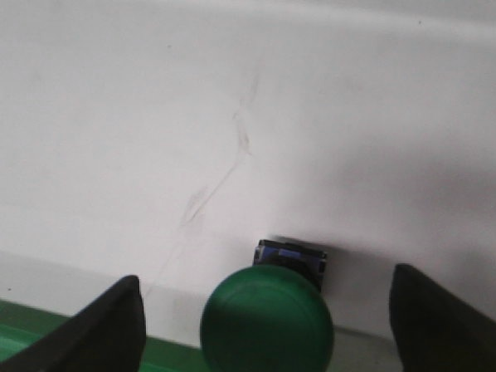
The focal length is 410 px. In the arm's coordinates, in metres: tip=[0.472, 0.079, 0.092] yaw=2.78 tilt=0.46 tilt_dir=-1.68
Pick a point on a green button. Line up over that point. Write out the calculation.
Green button: pixel (267, 328)
Spot straight below the gripper: (273, 301)
Gap right in the picture ≈ -0.002 m
Gap up in the picture ≈ -0.007 m
Picture right, in the arm's axes = (cos(yaw), sin(yaw)) = (cos(2.78), sin(2.78)) = (-0.935, 0.354)
Picture up, in the arm's axes = (-sin(yaw), cos(yaw)) = (-0.354, -0.935)
Move = gap right × picture right + gap up × picture up = -0.002 × (-0.935, 0.354) + (-0.007) × (-0.354, -0.935) = (0.004, 0.006) m
Goal = tip + move = (0.472, 0.079) + (0.004, 0.006) = (0.476, 0.085) m
Length of the move = √(0.004² + 0.006²) = 0.007 m
Already lined up (within 0.02 m)? 0.007 < 0.02, so yes
